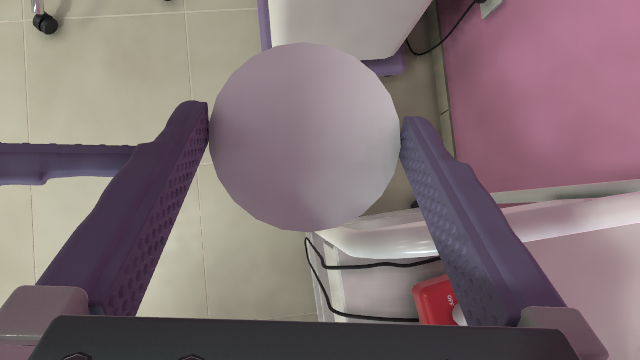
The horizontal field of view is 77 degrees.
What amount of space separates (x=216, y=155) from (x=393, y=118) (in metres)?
0.072

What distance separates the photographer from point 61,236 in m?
1.112

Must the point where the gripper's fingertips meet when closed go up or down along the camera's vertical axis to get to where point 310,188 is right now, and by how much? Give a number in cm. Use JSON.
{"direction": "down", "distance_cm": 2.5}

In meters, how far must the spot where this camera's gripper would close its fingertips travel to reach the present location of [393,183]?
1.064

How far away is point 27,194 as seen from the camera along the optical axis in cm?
111.3

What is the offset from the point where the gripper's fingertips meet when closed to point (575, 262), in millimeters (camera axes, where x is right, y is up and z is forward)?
(285, -112, 273)

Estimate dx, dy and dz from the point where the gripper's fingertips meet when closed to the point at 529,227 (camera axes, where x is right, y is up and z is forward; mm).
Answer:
(147, -54, 104)

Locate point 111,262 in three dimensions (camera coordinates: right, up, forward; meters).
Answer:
(-0.043, -0.017, 0.084)

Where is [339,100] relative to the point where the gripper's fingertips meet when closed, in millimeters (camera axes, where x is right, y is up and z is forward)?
(14, 10, -4)

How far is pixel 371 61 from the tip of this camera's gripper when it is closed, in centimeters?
100.2

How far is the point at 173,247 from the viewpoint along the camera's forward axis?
113.6cm

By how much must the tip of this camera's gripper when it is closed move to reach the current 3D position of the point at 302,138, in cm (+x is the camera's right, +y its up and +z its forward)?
(-0.1, -0.5, -0.7)

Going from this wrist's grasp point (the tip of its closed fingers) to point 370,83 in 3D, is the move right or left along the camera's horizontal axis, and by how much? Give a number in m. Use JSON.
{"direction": "right", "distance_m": 0.026}

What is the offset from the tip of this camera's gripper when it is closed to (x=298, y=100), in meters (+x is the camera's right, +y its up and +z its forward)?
(-0.003, 0.010, -0.005)

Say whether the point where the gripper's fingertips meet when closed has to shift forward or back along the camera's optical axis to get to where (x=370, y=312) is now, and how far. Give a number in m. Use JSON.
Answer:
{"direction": "forward", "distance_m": 0.249}

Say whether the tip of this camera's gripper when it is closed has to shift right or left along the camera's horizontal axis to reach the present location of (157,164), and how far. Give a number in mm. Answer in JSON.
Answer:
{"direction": "left", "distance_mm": 41}

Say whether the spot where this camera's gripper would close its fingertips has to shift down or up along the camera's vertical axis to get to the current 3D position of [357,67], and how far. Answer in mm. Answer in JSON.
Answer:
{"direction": "up", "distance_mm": 24}

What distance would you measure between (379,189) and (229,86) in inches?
2.85

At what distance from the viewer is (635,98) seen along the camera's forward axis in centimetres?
56.8

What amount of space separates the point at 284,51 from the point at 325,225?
0.236ft
